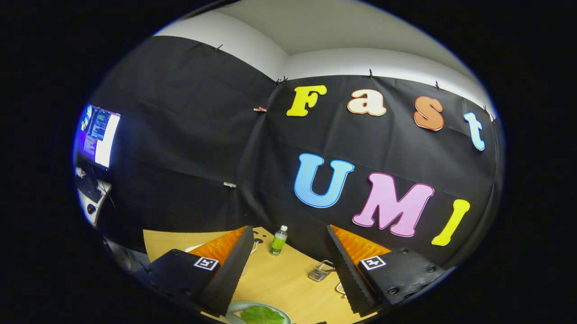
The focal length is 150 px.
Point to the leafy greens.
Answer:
(262, 315)

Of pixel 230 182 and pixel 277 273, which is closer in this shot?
pixel 277 273

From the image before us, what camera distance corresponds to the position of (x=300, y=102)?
0.99 m

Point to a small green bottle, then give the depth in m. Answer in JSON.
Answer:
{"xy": [278, 240], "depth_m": 0.615}

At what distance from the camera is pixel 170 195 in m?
0.71

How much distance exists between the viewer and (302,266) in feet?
1.84

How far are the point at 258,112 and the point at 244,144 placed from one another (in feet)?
1.12

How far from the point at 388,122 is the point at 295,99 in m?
0.71

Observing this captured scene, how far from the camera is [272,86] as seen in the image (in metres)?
1.19

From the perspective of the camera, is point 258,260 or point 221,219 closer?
point 258,260

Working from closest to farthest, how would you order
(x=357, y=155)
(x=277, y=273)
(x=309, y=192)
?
(x=277, y=273), (x=357, y=155), (x=309, y=192)

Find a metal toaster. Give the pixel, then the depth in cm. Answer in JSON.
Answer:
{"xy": [321, 271], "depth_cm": 45.2}

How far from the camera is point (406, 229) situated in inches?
18.25

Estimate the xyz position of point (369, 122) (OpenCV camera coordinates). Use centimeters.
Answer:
(41.5, -28.3, 68.2)

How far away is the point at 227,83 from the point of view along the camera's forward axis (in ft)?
2.82

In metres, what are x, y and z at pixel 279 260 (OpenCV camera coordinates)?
(-0.063, 0.517, 0.584)

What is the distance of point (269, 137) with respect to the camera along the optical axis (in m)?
1.08

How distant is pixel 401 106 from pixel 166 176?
4.833 feet

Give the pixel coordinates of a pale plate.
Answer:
(233, 307)

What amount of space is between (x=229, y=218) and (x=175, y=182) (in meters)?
0.55

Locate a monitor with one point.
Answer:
(98, 135)

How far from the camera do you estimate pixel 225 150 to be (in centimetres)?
98.6
